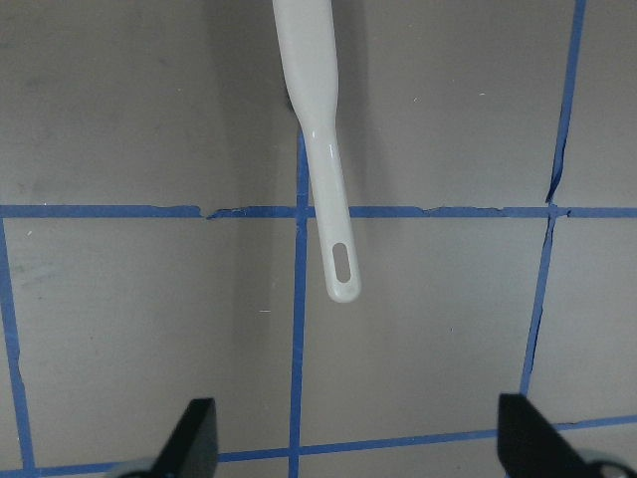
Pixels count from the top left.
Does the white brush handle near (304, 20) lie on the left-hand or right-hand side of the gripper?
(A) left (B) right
A
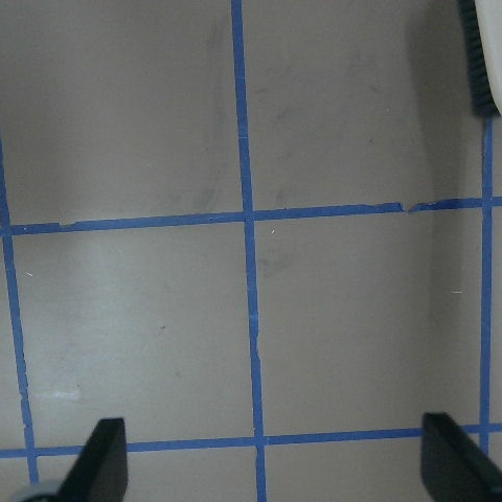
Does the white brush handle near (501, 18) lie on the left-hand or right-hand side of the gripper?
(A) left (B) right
B
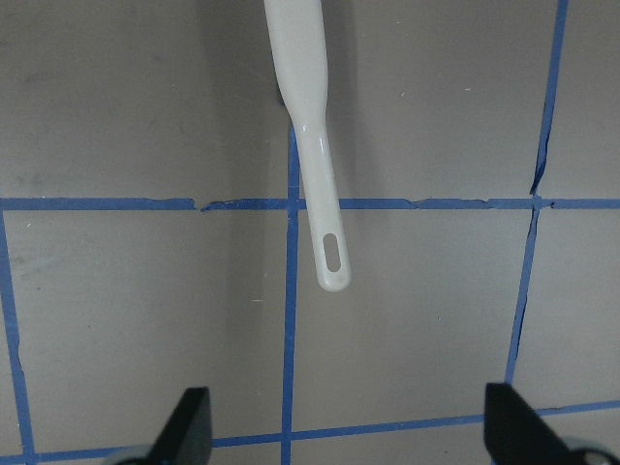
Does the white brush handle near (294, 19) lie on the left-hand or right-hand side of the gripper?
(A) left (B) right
A
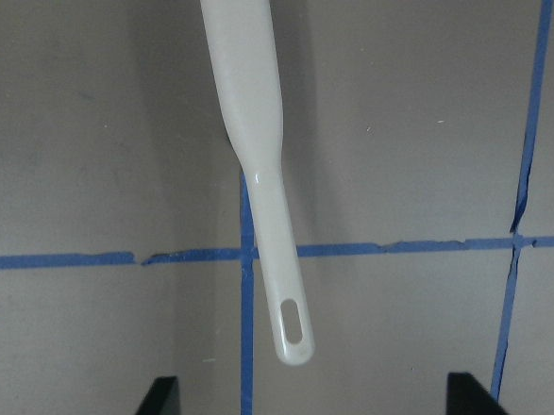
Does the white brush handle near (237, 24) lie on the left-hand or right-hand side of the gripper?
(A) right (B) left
B
